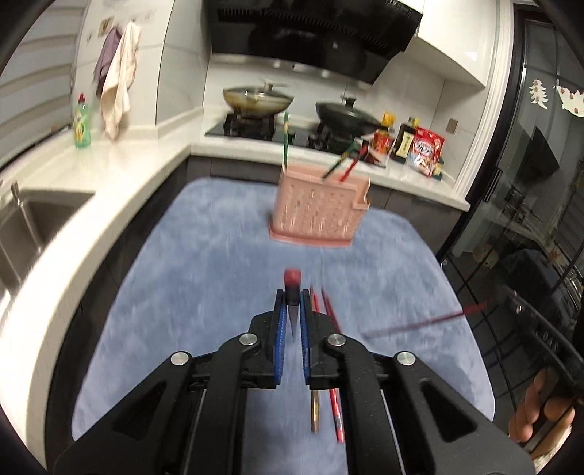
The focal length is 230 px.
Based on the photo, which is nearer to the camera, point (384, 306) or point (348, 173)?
point (384, 306)

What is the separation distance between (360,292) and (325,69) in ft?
3.66

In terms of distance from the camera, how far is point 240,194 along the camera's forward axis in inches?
21.94

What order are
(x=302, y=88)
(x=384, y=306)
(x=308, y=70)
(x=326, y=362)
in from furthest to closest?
(x=302, y=88) → (x=308, y=70) → (x=384, y=306) → (x=326, y=362)

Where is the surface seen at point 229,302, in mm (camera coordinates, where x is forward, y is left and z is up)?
(313, 94, -96)

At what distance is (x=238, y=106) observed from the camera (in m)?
0.78

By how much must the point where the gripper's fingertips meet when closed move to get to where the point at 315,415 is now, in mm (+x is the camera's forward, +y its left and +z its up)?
(75, -27, -180)

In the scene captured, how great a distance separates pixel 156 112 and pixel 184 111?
0.29m

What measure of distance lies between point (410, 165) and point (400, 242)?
28.90 inches

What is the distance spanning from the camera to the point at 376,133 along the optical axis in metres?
1.10

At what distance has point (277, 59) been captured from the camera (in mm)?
878

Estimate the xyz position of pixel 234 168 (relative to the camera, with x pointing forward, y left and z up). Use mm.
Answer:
(746, 203, 239)

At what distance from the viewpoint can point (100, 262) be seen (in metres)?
0.27

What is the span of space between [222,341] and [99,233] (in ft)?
0.89

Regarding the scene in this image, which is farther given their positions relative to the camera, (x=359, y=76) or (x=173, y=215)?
(x=359, y=76)

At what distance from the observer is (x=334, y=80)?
102.5 centimetres

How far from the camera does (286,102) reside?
0.82m

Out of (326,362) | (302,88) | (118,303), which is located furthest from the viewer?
(302,88)

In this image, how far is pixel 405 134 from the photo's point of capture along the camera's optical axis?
96.9 cm

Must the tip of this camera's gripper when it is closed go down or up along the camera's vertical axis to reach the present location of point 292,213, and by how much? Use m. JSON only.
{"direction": "up", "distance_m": 0.078}

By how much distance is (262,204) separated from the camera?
1.784ft

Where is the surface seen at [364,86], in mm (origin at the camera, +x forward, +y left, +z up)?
(1000, -402, 837)

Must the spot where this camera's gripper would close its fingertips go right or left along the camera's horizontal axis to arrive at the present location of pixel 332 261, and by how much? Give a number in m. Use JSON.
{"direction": "right", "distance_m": 0.079}

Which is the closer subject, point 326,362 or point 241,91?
point 326,362

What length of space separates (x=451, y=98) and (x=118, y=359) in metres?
1.77

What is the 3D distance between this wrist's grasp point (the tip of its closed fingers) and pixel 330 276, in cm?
28.5

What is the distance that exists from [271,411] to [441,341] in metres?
0.33
